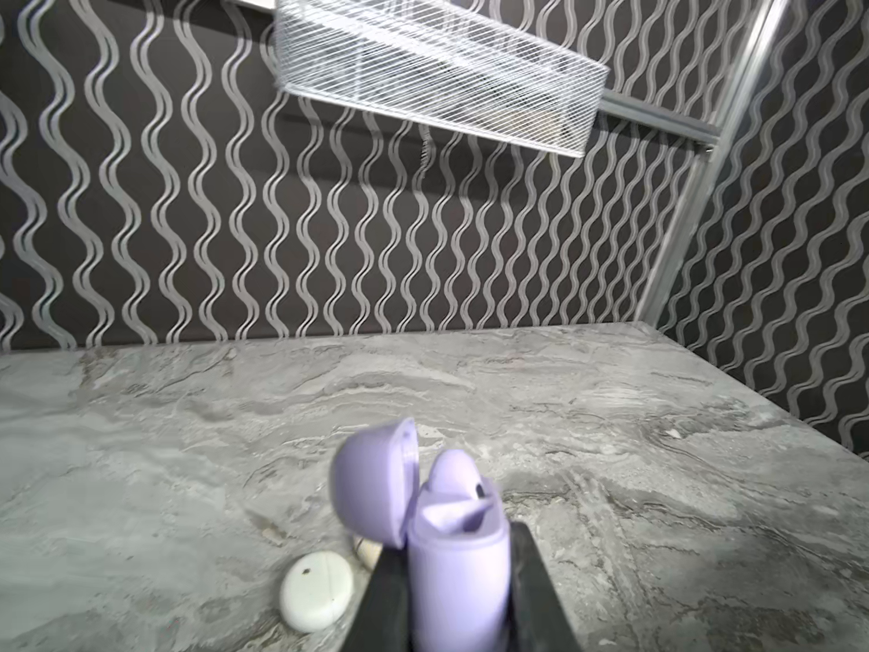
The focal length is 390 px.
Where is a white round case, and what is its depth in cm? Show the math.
Pixel: (316, 592)
Edges: (284, 575), (346, 607)
Span in pixels = √((346 − 284)² + (607 − 575)²) = 70 px
Real span ≈ 4.9 cm
Depth = focal length × real span ÷ span in pixels = 390 × 4.9 ÷ 70 = 27.3 cm
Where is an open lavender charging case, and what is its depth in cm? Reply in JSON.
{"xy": [458, 594], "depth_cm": 6.8}
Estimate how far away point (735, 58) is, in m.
0.768
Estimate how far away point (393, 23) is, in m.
0.389
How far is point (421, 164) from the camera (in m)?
0.598
